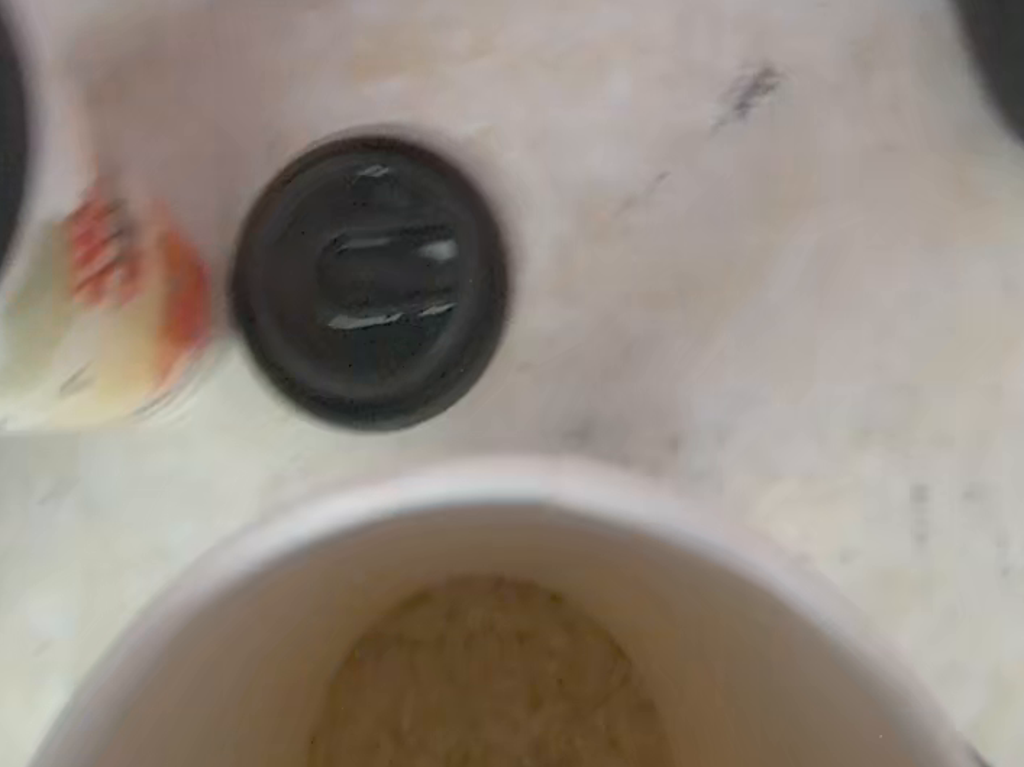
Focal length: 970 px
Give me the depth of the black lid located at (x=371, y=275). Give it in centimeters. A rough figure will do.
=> 30 cm.
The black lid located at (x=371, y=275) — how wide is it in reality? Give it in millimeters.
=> 87 mm.
